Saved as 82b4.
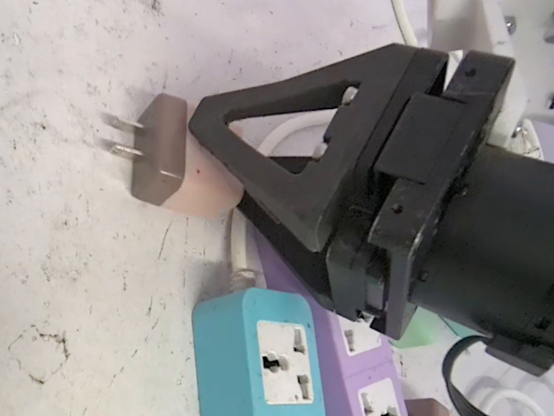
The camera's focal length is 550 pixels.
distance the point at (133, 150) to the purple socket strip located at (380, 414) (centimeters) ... 17.5
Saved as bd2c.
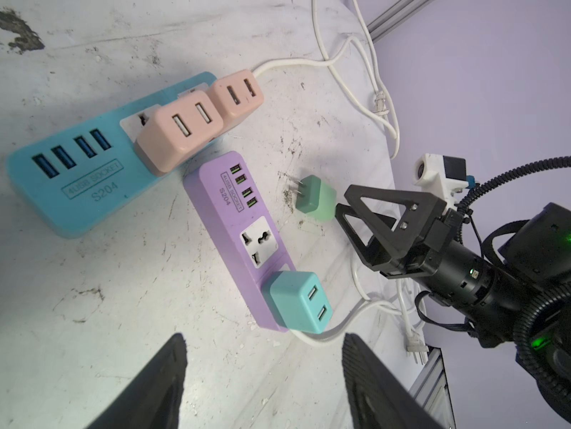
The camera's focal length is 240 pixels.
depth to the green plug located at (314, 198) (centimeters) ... 29.5
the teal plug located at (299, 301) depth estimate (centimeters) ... 18.1
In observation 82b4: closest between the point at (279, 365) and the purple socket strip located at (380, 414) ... point at (279, 365)
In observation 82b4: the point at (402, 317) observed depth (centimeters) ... 22.6
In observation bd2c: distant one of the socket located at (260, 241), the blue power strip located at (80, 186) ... socket
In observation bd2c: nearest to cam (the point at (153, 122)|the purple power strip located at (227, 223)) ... point at (153, 122)
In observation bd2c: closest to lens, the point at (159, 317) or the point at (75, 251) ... point at (75, 251)
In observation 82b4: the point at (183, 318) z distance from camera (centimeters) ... 25.2
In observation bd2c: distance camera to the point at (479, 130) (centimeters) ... 51.0
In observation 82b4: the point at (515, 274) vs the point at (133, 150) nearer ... point at (515, 274)
